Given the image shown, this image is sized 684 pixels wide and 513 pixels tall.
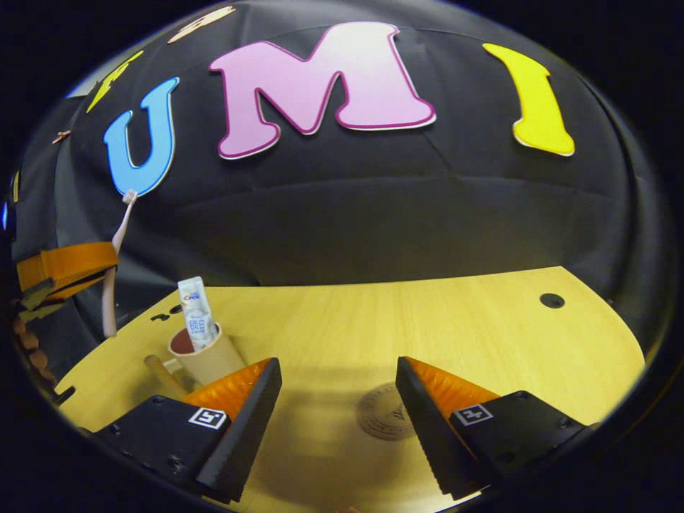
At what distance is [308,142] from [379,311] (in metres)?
0.34

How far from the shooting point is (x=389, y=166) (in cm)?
32.9

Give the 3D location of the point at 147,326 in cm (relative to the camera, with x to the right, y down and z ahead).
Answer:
(-51.4, 20.8, 41.4)

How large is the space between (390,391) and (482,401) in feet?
0.56

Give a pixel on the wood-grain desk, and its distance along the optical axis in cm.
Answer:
[447, 320], 31.6 cm

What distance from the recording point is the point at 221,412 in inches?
2.50

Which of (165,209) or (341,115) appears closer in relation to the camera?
(341,115)

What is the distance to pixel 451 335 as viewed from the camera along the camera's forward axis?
0.28 meters

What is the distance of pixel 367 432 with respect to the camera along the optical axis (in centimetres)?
16.2

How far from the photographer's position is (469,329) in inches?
11.18

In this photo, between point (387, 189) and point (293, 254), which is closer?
point (387, 189)

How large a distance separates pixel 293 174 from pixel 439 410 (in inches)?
15.12

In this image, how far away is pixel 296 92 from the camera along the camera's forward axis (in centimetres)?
26.6

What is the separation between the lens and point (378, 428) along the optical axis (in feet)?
0.54

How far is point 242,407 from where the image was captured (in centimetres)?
7.7

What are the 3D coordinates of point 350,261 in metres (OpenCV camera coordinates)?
(0.018, 0.012, 0.446)

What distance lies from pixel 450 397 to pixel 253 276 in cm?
49.6

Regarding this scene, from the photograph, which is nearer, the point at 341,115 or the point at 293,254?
the point at 341,115
